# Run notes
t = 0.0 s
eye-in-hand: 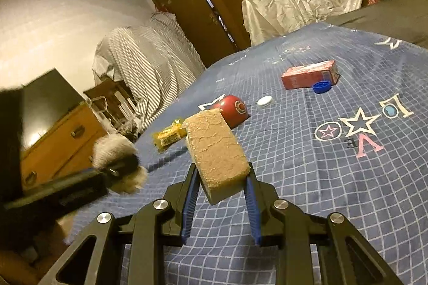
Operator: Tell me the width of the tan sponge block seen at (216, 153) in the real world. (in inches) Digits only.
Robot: 1.1
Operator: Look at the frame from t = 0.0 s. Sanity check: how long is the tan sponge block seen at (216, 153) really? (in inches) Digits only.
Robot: 2.2
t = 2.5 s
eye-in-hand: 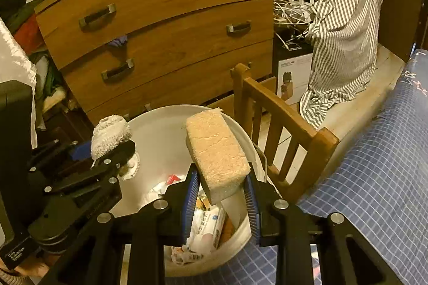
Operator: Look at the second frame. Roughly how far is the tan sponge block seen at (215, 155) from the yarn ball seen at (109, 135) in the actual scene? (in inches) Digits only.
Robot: 4.6
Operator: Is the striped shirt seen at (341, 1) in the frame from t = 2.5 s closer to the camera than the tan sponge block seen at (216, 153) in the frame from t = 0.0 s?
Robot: No
